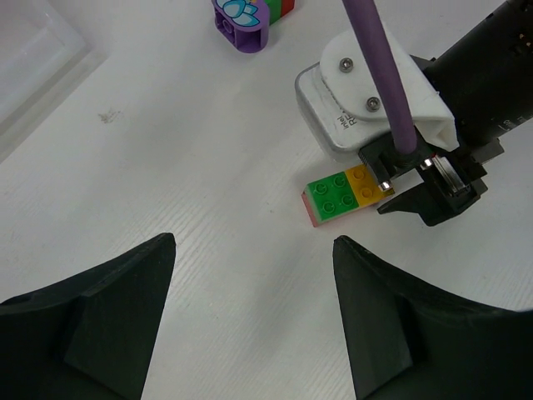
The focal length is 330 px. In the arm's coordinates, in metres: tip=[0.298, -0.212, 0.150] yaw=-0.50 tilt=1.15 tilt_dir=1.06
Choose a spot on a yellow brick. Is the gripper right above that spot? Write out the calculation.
Yellow brick: at (367, 192)
Going straight down, the gripper lands at: (252, 266)
Error right in the picture ~ 0.088 m
Error up in the picture ~ 0.054 m
Picture right, in the arm's axes = (cos(yaw), sin(yaw)) = (cos(-0.50), sin(-0.50)) = (0.878, -0.479)
Picture up, in the arm's axes = (-sin(yaw), cos(yaw)) = (0.479, 0.878)
Move = error right * picture right + error up * picture up = 0.088 * (0.878, -0.479) + 0.054 * (0.479, 0.878) = (0.103, 0.005) m
Target = tip + move = (0.298, -0.212) + (0.103, 0.005) = (0.401, -0.207) m
Distance to move = sqrt(0.103**2 + 0.005**2) = 0.103 m
Lined up (within 0.02 m)? 0.103 >= 0.02, so no
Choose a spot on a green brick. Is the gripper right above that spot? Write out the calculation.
Green brick: at (331, 199)
Going straight down, the gripper lands at: (252, 266)
Error right in the picture ~ 0.060 m
Error up in the picture ~ 0.048 m
Picture right, in the arm's axes = (cos(yaw), sin(yaw)) = (cos(-0.50), sin(-0.50)) = (0.878, -0.479)
Picture up, in the arm's axes = (-sin(yaw), cos(yaw)) = (0.479, 0.878)
Move = error right * picture right + error up * picture up = 0.060 * (0.878, -0.479) + 0.048 * (0.479, 0.878) = (0.076, 0.013) m
Target = tip + move = (0.298, -0.212) + (0.076, 0.013) = (0.374, -0.199) m
Distance to move = sqrt(0.076**2 + 0.013**2) = 0.077 m
Lined up (within 0.02 m)? 0.077 >= 0.02, so no
